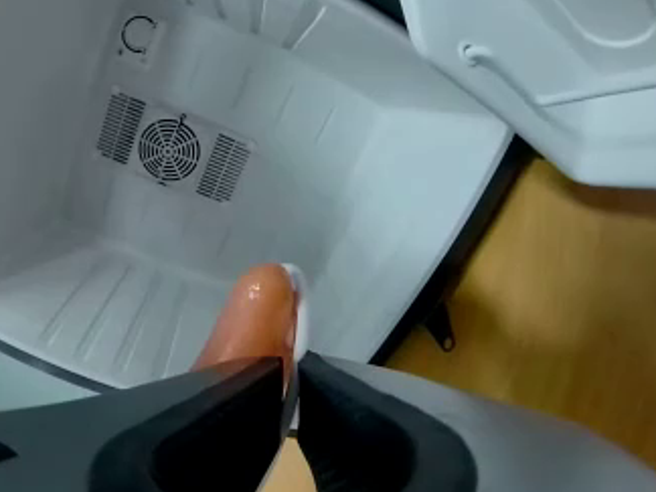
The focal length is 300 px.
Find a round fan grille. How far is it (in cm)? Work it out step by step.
Position in the image: (169, 144)
Edge pixels: (169, 118), (169, 181)
Size in pixels = 181 - 118 = 63 px
Actual size ≈ 8.3 cm
Depth = focal length * actual size / size in pixels = 300 * 8.3 / 63 = 39.5 cm
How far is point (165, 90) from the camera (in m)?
0.356
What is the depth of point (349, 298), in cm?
32.7
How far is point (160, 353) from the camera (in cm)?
30.3
